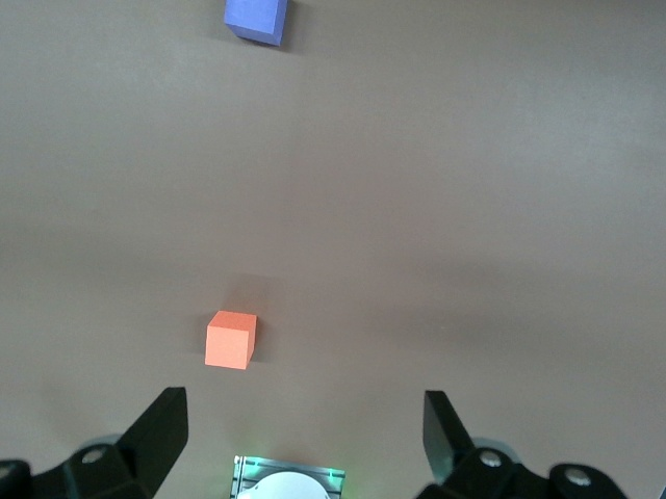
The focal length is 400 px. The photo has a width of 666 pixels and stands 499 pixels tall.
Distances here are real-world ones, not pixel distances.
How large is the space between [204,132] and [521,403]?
0.67 m

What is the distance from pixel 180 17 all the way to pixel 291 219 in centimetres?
30.5

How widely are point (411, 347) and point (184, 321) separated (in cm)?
36.4

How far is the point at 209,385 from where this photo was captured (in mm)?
665

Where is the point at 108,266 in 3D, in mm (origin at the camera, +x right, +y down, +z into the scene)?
(-347, 24, 611)

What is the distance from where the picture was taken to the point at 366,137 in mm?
566

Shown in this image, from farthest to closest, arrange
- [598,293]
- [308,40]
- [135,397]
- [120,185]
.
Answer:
[135,397] → [598,293] → [120,185] → [308,40]

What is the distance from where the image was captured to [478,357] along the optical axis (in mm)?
654

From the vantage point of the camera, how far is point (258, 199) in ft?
1.93

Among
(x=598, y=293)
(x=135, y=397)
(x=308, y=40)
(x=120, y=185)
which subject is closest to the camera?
(x=308, y=40)

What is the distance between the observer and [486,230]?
60.1cm

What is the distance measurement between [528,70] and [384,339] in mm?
442

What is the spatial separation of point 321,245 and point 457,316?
243 mm

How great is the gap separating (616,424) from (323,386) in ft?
1.68

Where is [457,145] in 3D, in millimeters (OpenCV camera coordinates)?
(172, -150, 569)

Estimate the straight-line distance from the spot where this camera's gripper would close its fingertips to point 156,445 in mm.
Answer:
60

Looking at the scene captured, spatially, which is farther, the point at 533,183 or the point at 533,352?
the point at 533,352

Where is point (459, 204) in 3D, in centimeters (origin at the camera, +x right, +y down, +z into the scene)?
(18.2, -6.9, 59.1)

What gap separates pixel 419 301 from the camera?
0.63 meters

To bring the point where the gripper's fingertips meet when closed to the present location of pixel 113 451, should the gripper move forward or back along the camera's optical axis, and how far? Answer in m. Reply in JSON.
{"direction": "back", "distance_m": 0.052}

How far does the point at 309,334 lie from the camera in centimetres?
64.2

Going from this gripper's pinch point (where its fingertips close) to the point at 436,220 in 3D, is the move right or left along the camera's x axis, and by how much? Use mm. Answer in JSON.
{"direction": "right", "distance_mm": 160}

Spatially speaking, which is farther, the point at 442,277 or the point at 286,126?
the point at 442,277

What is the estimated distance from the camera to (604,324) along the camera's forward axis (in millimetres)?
641

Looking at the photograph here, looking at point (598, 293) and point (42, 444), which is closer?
point (598, 293)

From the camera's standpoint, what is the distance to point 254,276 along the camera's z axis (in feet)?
2.02

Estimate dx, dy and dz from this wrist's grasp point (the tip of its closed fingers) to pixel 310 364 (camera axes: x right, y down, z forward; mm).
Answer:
(-30, 125, 492)
